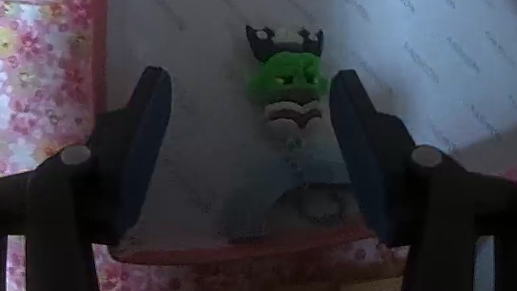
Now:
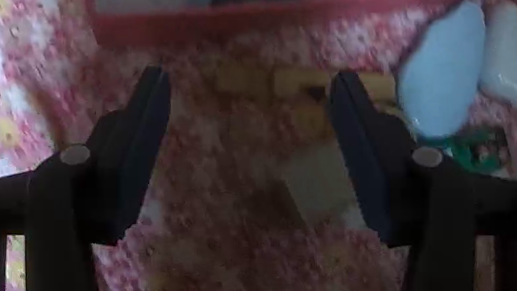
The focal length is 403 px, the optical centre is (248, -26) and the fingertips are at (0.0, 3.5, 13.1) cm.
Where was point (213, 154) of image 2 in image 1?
out of view
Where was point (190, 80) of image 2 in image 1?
out of view
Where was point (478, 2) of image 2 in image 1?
out of view
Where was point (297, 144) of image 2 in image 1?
out of view
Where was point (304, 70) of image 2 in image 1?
[370, 274]
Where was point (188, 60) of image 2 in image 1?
[240, 272]
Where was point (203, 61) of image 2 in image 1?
[257, 271]
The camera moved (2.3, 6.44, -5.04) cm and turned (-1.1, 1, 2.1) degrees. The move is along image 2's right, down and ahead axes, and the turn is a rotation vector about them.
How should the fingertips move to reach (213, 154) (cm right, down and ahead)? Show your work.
Match in image 1: out of view, so can't triangulate
Estimated depth: about 14.6 cm
Right of the camera: about -1.4 cm
Down from the camera: about 7.0 cm
Offset = (right, down, depth) - fingertips = (-1.4, 7.0, 14.6) - (0.0, 3.5, 13.1) = (-1.4, 3.5, 1.5) cm
Is that point where the fingertips would close? no
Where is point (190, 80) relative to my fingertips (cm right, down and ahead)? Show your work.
Match in image 1: out of view, so can't triangulate
Estimated depth: about 16.2 cm
Right of the camera: about -2.4 cm
Down from the camera: about 4.4 cm
Offset = (right, down, depth) - fingertips = (-2.4, 4.4, 16.2) - (0.0, 3.5, 13.1) = (-2.4, 0.9, 3.1) cm
Is that point where the fingertips would close? no
